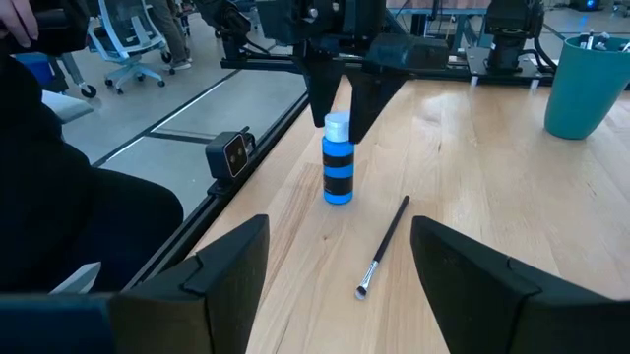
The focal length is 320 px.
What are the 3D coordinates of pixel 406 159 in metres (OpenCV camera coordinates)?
(0.125, -0.021, 0.430)

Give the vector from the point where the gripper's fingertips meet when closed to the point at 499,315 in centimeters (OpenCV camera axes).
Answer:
(2.7, 1.0, -4.5)

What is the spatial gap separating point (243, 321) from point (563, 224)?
0.360 m

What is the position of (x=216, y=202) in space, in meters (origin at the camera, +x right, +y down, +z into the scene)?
(-0.112, 0.031, 0.370)

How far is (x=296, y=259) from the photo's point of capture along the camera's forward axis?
30.1 cm

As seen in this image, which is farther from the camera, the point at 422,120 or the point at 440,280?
the point at 422,120

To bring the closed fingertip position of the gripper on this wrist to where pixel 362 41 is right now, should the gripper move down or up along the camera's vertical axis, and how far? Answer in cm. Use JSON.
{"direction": "up", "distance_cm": 12.9}

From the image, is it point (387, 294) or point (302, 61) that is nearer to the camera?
point (387, 294)

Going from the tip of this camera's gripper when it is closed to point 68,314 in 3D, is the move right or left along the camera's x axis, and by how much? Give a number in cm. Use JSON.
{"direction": "left", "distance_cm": 3.7}

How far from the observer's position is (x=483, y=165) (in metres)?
0.410

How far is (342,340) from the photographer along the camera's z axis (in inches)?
9.25

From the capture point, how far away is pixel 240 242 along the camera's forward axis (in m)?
0.082

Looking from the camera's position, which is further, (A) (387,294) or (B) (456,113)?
(B) (456,113)

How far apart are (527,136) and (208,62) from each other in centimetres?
395.5

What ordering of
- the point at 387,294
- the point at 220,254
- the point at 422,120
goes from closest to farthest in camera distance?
the point at 220,254, the point at 387,294, the point at 422,120

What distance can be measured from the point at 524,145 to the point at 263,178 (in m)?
0.365

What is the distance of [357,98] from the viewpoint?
276 mm

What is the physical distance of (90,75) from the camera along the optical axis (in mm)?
3318

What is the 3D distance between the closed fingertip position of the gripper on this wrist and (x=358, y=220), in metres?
0.234

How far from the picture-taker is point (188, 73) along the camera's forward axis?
354.2cm

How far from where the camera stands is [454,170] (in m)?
0.403

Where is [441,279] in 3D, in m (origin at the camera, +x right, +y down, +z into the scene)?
(0.035, 0.028, 0.086)

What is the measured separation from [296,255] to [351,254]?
0.052m

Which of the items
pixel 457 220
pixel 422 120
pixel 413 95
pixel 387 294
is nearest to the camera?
pixel 387 294

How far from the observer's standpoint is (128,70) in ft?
10.835

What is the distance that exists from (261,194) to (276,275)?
4.86 inches

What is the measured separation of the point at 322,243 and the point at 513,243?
0.599 ft
